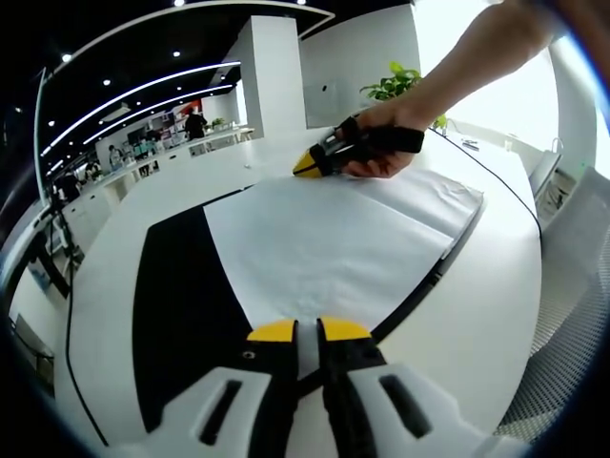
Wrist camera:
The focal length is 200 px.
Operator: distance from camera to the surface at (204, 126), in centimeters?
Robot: Approximately 367 cm
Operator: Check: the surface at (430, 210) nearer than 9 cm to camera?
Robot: No
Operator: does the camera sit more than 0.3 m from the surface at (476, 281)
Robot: No
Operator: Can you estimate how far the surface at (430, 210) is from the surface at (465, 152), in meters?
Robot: Approximately 0.67 m
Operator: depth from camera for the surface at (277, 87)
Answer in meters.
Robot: Approximately 2.30 m
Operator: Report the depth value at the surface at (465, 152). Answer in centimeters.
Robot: Approximately 57 cm
